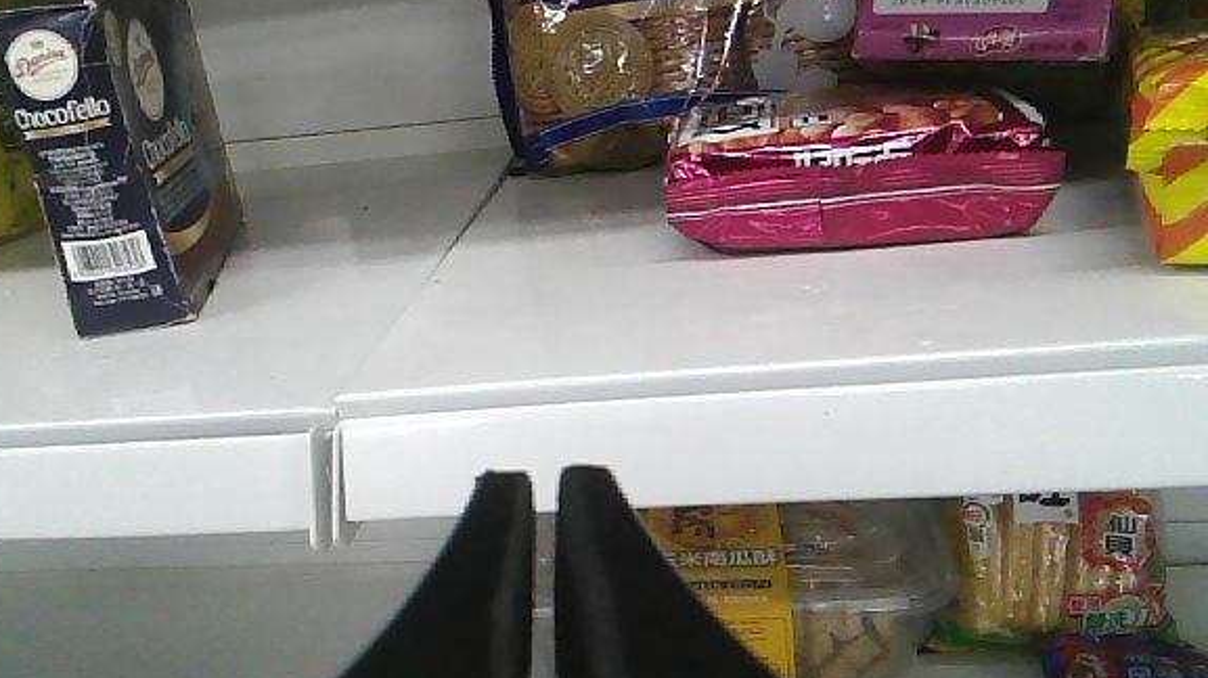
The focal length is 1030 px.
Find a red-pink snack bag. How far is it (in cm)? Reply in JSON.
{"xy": [853, 164], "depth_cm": 33.6}
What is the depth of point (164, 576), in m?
0.786
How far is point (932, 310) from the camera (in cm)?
29.3
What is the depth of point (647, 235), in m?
0.406
